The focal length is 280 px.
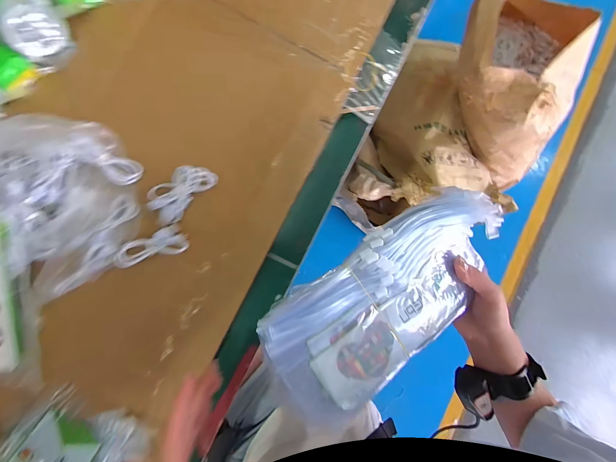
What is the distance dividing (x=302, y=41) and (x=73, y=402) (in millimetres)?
500

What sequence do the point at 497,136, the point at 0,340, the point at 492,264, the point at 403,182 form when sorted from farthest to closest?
the point at 492,264 > the point at 403,182 > the point at 497,136 > the point at 0,340

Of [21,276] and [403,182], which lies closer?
[21,276]

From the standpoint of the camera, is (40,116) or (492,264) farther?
(492,264)

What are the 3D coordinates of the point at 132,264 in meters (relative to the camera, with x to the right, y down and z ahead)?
(-0.197, 0.037, 0.318)

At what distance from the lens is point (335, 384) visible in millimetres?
263

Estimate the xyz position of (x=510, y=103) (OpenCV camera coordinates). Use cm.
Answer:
(47.8, -30.1, 66.7)

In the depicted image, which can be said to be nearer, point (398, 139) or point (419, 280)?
point (419, 280)

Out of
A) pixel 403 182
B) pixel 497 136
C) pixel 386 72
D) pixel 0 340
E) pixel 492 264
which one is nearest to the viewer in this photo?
pixel 0 340

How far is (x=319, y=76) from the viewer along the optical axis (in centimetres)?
35.0

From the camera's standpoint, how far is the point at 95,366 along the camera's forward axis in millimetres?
314

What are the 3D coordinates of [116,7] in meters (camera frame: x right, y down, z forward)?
(-0.221, -0.259, 0.327)

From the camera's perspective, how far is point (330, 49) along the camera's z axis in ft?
1.190

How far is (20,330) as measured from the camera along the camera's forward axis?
294mm

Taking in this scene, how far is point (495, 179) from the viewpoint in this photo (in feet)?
3.273

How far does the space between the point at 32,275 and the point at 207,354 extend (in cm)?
20.0

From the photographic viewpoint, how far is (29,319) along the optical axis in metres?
0.296

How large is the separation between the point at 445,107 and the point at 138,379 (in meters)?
1.061

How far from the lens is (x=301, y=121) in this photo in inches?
13.95

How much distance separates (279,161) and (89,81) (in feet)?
0.773

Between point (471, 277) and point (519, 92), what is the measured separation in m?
0.586

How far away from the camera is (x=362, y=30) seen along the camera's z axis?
366mm

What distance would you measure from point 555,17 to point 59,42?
3.309 feet
